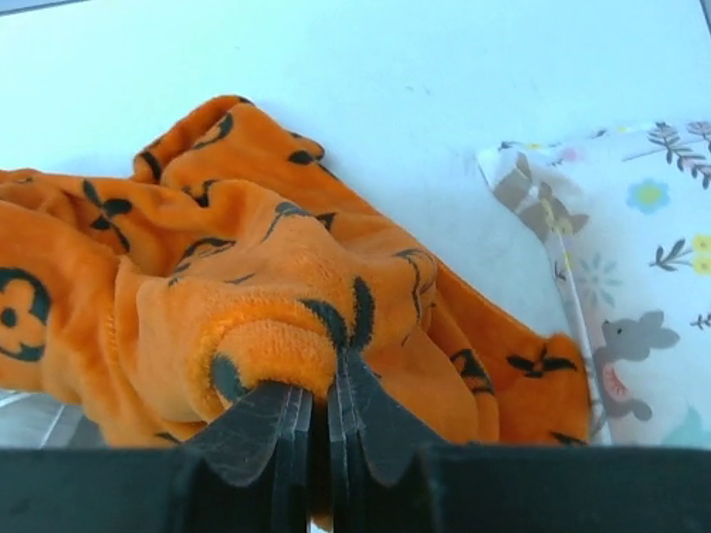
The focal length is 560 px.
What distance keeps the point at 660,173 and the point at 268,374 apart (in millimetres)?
386

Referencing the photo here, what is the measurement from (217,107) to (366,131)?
138mm

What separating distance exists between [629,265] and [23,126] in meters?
0.572

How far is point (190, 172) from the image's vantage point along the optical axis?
426 millimetres

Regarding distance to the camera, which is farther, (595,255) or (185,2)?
(185,2)

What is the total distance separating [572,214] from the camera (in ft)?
1.434

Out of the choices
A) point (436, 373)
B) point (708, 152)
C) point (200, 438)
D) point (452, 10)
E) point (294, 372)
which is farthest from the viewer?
point (452, 10)

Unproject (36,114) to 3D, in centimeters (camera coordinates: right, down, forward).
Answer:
(-32.9, -15.7, 55.6)

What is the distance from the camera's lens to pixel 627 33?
53.8cm

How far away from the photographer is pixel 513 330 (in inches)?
16.47

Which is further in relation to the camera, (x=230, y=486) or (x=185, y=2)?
(x=185, y=2)

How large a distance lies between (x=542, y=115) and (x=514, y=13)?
0.369ft

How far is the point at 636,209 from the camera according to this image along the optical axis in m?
0.406

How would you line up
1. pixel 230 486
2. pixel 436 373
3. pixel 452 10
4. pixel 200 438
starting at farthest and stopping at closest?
pixel 452 10
pixel 436 373
pixel 200 438
pixel 230 486

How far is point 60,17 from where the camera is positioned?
589mm

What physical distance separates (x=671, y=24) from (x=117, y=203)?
1.701 feet

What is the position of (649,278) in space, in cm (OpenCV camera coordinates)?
(20.1, 0.9, 39.2)

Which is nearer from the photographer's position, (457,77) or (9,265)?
(9,265)

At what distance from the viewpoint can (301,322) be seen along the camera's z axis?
0.422 feet

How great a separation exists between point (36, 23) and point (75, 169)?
0.192 meters

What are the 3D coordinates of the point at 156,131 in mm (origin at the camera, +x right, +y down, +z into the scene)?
(-195, -133, 540)

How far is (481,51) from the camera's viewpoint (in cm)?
54.1

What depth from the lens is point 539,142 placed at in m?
0.513
